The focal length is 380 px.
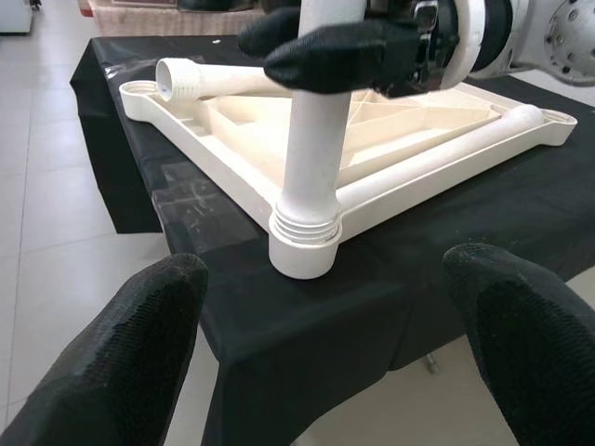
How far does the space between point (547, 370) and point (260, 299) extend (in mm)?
210

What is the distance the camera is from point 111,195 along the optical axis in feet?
3.19

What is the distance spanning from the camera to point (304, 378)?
277 millimetres

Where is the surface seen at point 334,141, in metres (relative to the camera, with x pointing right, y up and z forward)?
(0.017, 0.047, 0.221)

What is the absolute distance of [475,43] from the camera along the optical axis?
0.20m

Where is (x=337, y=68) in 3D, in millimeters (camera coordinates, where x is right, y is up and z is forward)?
(13, 66, 161)

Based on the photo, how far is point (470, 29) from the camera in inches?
7.65

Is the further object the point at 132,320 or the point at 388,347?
the point at 388,347

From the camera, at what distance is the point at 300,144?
22.2 cm

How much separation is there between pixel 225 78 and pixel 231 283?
0.29 meters

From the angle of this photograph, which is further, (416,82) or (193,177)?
(193,177)

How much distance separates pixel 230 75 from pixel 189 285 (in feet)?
1.41

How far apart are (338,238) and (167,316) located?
21.0 cm

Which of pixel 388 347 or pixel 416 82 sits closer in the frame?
pixel 416 82

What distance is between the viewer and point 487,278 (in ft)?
0.27

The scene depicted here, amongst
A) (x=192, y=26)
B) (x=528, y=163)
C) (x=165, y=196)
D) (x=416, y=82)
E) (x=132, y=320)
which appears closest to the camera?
(x=132, y=320)

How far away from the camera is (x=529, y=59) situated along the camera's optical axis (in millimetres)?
231

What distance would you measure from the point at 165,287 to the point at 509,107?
2.000 ft

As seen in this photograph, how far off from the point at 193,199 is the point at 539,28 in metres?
0.29

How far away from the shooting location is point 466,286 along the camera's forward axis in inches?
3.52

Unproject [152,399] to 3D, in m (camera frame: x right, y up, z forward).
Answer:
(-0.027, -0.031, 0.067)

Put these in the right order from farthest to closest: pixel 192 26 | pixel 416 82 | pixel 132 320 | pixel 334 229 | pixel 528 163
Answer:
pixel 192 26, pixel 528 163, pixel 334 229, pixel 416 82, pixel 132 320

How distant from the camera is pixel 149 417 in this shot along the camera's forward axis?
6.6 cm
